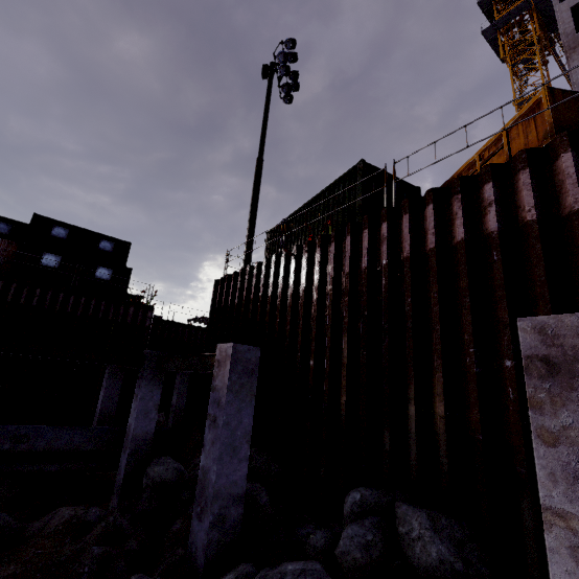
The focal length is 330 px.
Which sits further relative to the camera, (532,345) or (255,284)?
(255,284)

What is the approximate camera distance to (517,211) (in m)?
5.31

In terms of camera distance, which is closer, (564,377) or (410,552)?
(564,377)

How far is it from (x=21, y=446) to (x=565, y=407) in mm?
12099

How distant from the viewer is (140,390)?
9.51 meters

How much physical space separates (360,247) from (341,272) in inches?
28.8

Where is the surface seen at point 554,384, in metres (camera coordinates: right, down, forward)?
(1.81, 0.64, 2.42)

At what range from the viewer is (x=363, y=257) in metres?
7.43

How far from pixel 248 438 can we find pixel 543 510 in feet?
14.6

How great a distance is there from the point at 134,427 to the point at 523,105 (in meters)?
41.7

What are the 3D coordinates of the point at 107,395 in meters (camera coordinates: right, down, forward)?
(-7.36, 4.24, 13.22)

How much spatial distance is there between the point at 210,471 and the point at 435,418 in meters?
3.74

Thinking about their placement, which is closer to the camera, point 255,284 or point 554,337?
point 554,337

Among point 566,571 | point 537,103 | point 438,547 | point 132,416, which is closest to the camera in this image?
point 566,571

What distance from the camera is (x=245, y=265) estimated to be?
43.3 feet

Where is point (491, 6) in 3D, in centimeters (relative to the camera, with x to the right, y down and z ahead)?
(2275, -3205, 3802)

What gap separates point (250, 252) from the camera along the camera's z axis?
1339 centimetres

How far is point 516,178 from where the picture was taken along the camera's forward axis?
5.38m

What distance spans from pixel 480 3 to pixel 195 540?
53686 mm

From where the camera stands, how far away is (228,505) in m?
5.48

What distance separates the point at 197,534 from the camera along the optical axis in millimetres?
5426

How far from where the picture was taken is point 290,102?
56.8 feet

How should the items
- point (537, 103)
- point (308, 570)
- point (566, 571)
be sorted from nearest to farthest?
point (566, 571) < point (308, 570) < point (537, 103)
